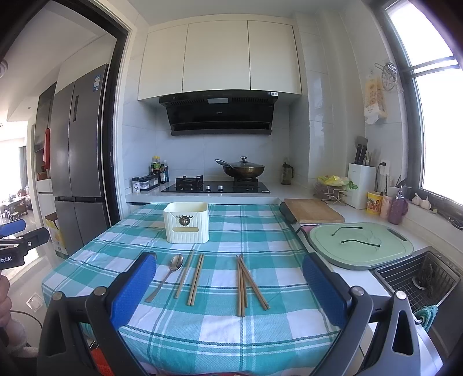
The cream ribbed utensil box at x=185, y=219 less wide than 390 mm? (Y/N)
Y

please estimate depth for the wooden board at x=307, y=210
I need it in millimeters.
729

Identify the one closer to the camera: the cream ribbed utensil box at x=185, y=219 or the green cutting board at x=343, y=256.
green cutting board

